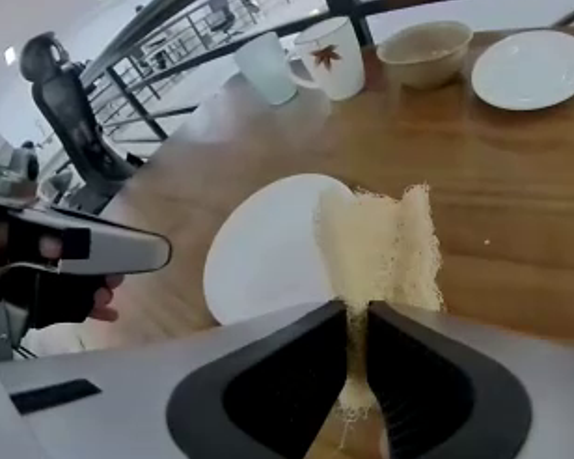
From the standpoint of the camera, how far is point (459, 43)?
0.233 metres

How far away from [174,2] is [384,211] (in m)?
0.882

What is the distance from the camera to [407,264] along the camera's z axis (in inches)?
4.48

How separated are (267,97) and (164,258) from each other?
0.325 meters

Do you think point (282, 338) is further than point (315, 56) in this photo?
No

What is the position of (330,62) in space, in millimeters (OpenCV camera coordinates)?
(44, -196, 296)

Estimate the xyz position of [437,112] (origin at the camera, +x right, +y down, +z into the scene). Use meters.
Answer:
(0.151, -0.117, 0.244)

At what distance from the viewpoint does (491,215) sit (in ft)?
0.542

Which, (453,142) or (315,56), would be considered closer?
(453,142)

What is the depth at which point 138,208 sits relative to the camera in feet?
1.538

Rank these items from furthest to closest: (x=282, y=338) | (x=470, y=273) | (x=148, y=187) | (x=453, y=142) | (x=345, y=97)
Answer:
(x=148, y=187) → (x=345, y=97) → (x=453, y=142) → (x=470, y=273) → (x=282, y=338)

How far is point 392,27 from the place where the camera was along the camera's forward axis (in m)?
0.428

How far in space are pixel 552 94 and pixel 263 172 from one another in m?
0.324

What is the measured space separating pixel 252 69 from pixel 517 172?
0.384m

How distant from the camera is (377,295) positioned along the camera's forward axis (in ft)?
0.365

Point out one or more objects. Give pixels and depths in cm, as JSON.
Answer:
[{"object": "pale yellow sponge", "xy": [375, 237], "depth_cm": 11.5}]

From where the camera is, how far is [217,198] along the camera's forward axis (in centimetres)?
36.1

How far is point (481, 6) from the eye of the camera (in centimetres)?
93.5
